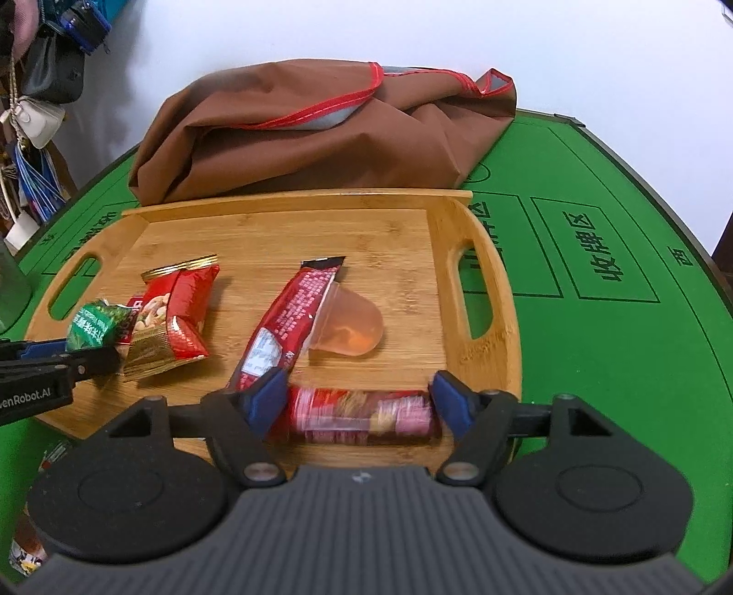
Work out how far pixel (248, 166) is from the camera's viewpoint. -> 280mm
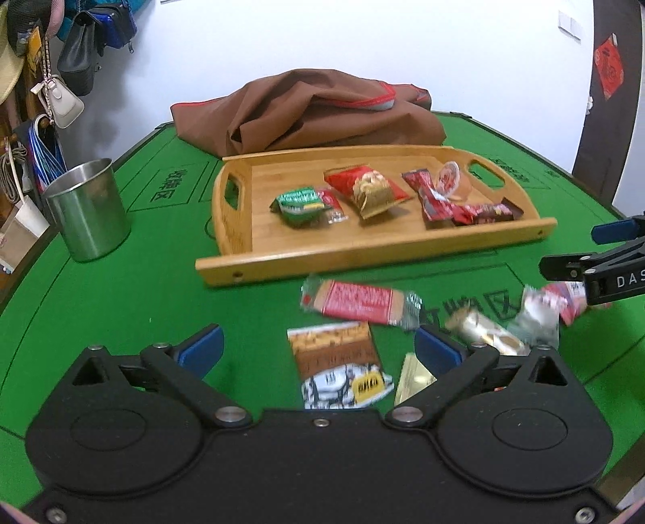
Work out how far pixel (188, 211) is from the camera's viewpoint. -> 342mm
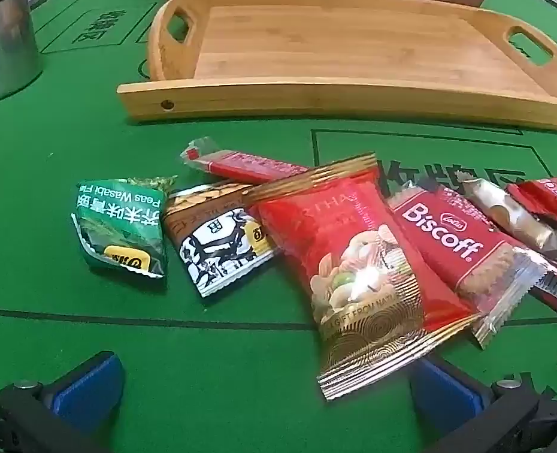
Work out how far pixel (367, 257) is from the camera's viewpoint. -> 149mm
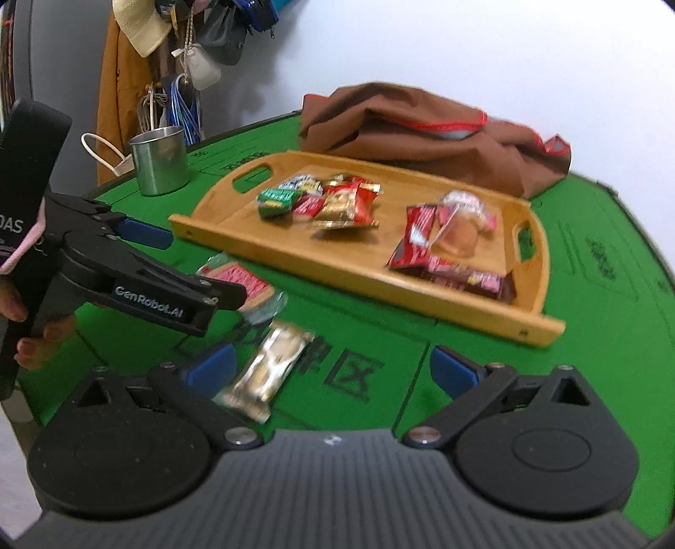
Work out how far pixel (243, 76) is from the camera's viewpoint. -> 973mm
